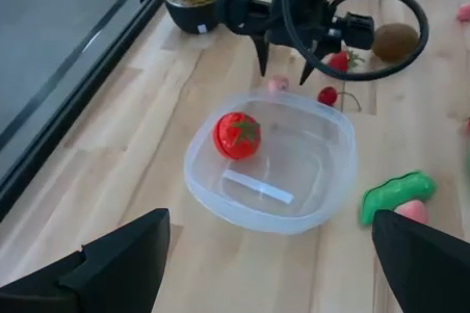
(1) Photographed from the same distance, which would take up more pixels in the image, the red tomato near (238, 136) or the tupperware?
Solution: The tupperware
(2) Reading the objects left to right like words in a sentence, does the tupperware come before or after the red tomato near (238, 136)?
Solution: After
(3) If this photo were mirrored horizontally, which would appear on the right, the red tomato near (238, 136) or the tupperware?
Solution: The red tomato
